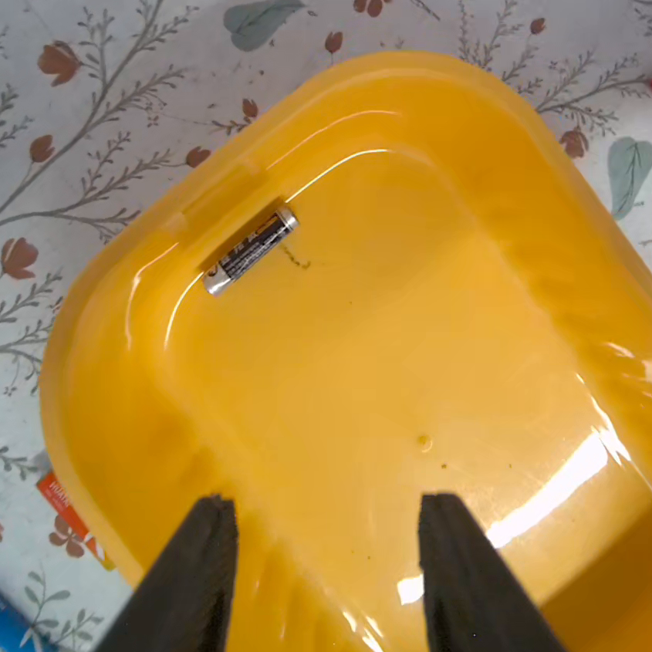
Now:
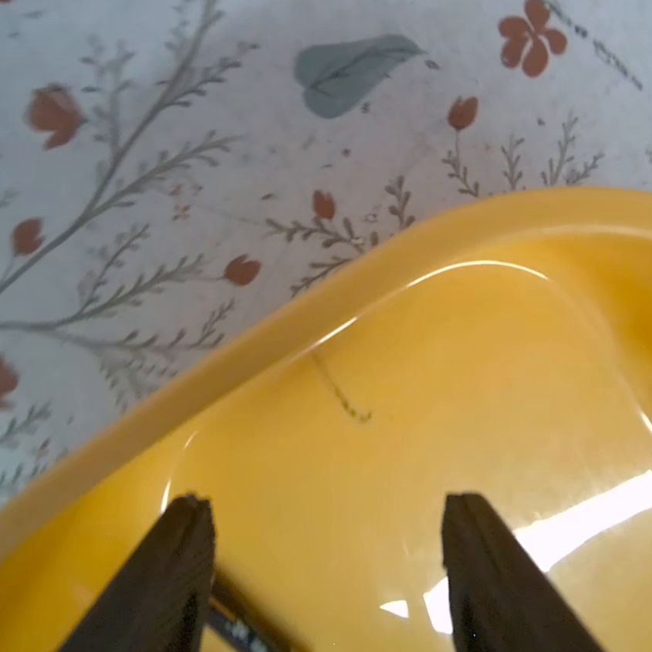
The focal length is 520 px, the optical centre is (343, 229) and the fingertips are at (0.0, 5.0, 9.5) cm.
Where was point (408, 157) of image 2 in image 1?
[302, 72]
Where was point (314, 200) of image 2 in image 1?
[243, 105]
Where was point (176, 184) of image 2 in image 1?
[148, 103]
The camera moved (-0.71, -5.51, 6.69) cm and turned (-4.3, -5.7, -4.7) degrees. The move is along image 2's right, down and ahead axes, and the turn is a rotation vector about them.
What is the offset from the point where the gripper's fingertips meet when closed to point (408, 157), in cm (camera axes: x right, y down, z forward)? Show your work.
Match in image 1: (302, 72)
Lens distortion: small
Without the rotation = (302, 72) rotated by (4.3, 5.7, 4.7) degrees = (368, 28)
Parallax in y = 28 − 157 = -129 px
Pixels from centre = 28 − 229 = -201 px
Depth = (focal length × move down − pixels from centre × move ahead) ÷ parallax = (520 × (-5.51) − (-201) × 6.69) ÷ (-129) = (-2865.2 − (-1344.69)) ÷ (-129) = -1520.51 ÷ (-129) = 11.8 cm
Right of the camera = (x − centre x) × depth ÷ focal length = (408 − 343) × 11.8 ÷ 520 = 1.5 cm
Down from the camera = (y − centre y) × depth ÷ focal length = (157 − 229) × 11.8 ÷ 520 = -1.6 cm
Offset = (right, down, depth) − fingertips = (1.5, -1.6, 11.8) − (0.0, 5.0, 9.5) = (1.5, -6.6, 2.3) cm
Between the fingers? no
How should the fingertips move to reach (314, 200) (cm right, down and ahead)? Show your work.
Match in image 1: (243, 105)
Lens distortion: small
Without the rotation = (243, 105) rotated by (4.3, 5.7, 4.7) degrees = (306, 59)
Parallax in y = 59 − 200 = -141 px
Pixels from centre = 59 − 229 = -170 px
Depth = (focal length × move down − pixels from centre × move ahead) ÷ parallax = (520 × (-5.51) − (-170) × 6.69) ÷ (-141) = (-2865.2 − (-1137.3)) ÷ (-141) = -1727.9 ÷ (-141) = 12.3 cm
Right of the camera = (x − centre x) × depth ÷ focal length = (314 − 343) × 12.3 ÷ 520 = -0.7 cm
Down from the camera = (y − centre y) × depth ÷ focal length = (200 − 229) × 12.3 ÷ 520 = -0.7 cm
Offset = (right, down, depth) − fingertips = (-0.7, -0.7, 12.3) − (0.0, 5.0, 9.5) = (-0.7, -5.7, 2.8) cm
Between the fingers? no
